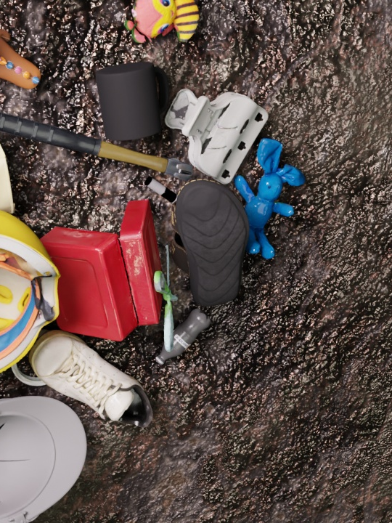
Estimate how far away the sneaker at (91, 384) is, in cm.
101.8
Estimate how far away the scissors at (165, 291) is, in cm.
99.2
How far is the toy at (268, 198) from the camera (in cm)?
102.3
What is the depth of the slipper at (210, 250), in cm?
99.7
